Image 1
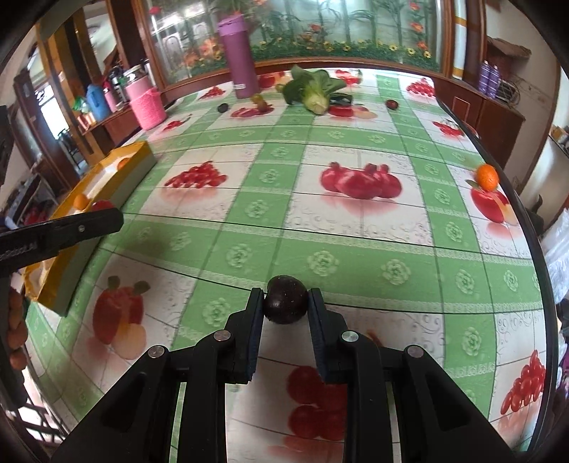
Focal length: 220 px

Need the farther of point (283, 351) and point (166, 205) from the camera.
Point (166, 205)
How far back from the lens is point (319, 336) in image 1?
80 millimeters
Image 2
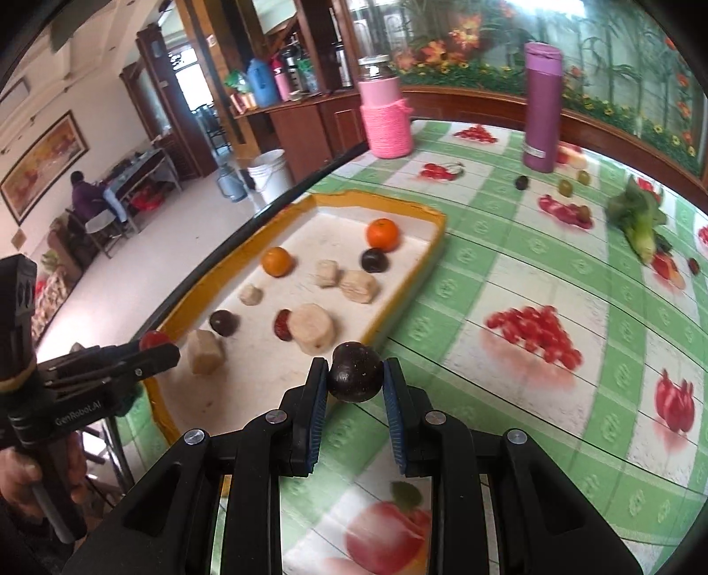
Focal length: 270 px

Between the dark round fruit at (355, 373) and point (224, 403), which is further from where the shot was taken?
Point (224, 403)
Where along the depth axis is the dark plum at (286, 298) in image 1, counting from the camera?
109 millimeters
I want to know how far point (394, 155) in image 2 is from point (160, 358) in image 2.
437 millimeters
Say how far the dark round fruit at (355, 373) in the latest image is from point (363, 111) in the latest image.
425 millimeters
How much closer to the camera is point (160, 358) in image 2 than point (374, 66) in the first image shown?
655 millimeters
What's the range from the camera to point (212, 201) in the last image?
2406 millimeters
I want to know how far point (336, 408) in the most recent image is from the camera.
188 millimeters
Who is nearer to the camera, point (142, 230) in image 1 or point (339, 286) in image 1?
Point (339, 286) in image 1
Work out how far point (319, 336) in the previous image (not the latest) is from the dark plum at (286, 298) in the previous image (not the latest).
33 millimeters
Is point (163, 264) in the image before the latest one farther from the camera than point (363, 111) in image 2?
No
